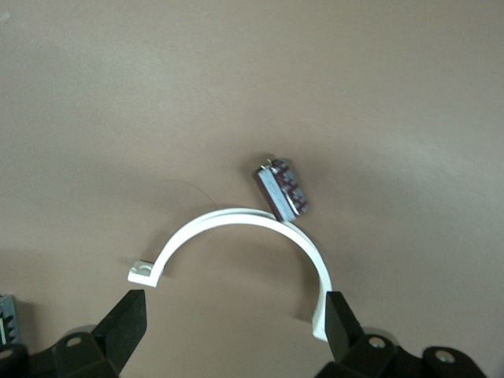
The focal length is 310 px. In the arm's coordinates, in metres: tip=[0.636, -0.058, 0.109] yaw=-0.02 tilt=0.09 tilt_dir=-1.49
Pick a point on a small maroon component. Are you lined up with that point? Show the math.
Small maroon component: at (279, 189)
Going straight down, the gripper lands at: (242, 237)
Offset right in the picture ≈ 0.031 m
Offset up in the picture ≈ 0.050 m
Picture right, in the arm's axes = (cos(yaw), sin(yaw)) = (cos(-0.02), sin(-0.02)) = (1.000, -0.020)
Picture up, in the arm's axes = (-sin(yaw), cos(yaw)) = (0.020, 1.000)
Move = offset right × picture right + offset up × picture up = 0.031 × (1.000, -0.020) + 0.050 × (0.020, 1.000) = (0.032, 0.049) m
Target = tip + move = (0.636, -0.058) + (0.032, 0.049) = (0.668, -0.009) m
Distance to move = √(0.032² + 0.049²) = 0.059 m
Lined up (within 0.02 m)? 0.059 ≥ 0.02, so no
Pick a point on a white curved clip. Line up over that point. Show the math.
White curved clip: at (236, 220)
Going straight down, the gripper lands at: (242, 237)
Offset right in the picture ≈ -0.003 m
Offset up in the picture ≈ 0.022 m
Picture right, in the arm's axes = (cos(yaw), sin(yaw)) = (cos(-0.02), sin(-0.02)) = (1.000, -0.020)
Picture up, in the arm's axes = (-sin(yaw), cos(yaw)) = (0.020, 1.000)
Move = offset right × picture right + offset up × picture up = -0.003 × (1.000, -0.020) + 0.022 × (0.020, 1.000) = (-0.003, 0.022) m
Target = tip + move = (0.636, -0.058) + (-0.003, 0.022) = (0.633, -0.036) m
Distance to move = √((-0.003)² + 0.022²) = 0.022 m
Lined up to begin with (within 0.02 m)? 0.022 ≥ 0.02, so no
